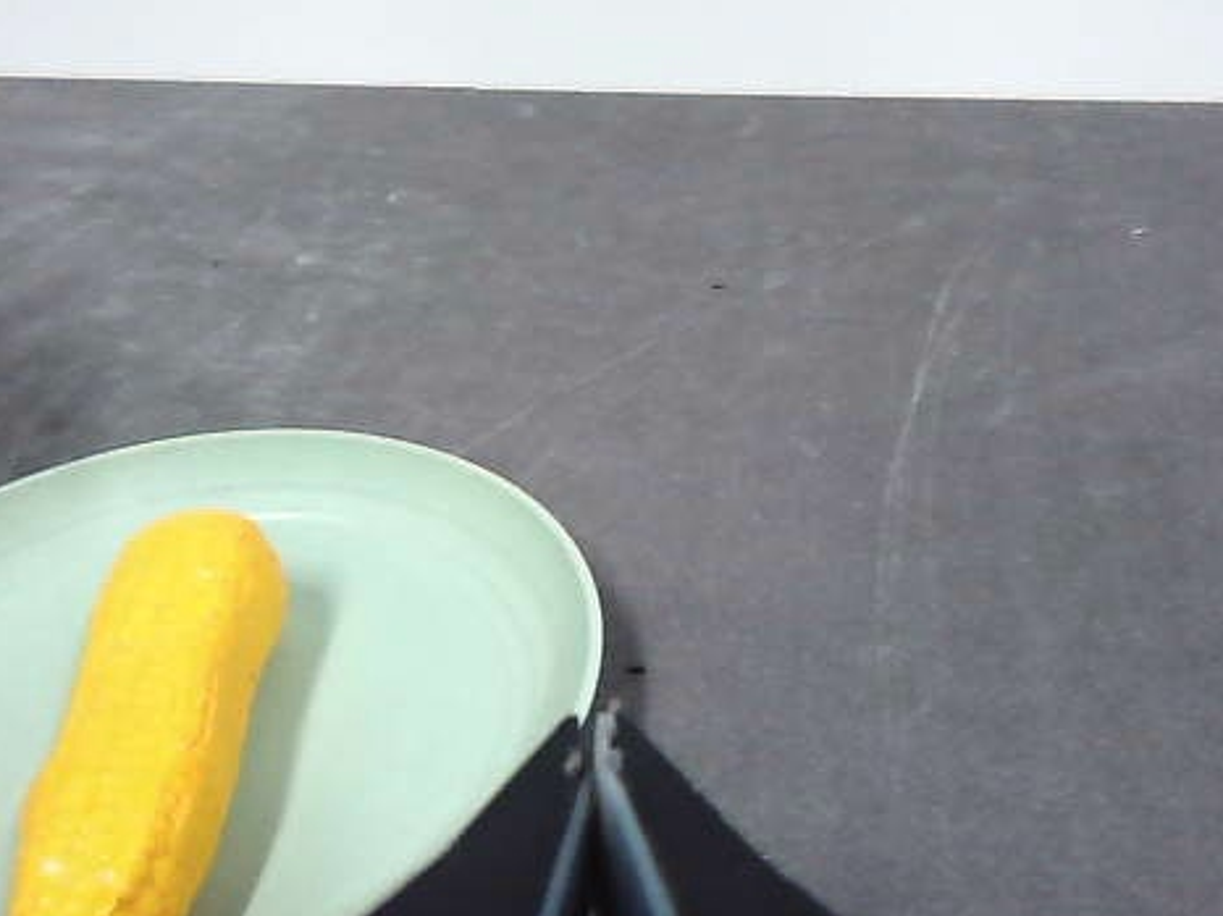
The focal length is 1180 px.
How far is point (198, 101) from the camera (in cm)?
74.1
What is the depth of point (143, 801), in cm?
23.2
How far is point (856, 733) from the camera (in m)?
0.290
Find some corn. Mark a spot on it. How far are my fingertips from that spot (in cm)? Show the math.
Where the fingertips would meet: at (595, 744), depth ≈ 13.4 cm
Corn: at (122, 820), depth ≈ 22.7 cm
Forward = object depth - fingertip depth = 22.7 - 13.4 = 9.3 cm
Right of the fingertips ≈ -9.0 cm
Down from the fingertips ≈ 3.2 cm
Distance = √(forward² + right² + down²) = √(9.3² + (-9.0)² + 3.2²) = 13.3 cm
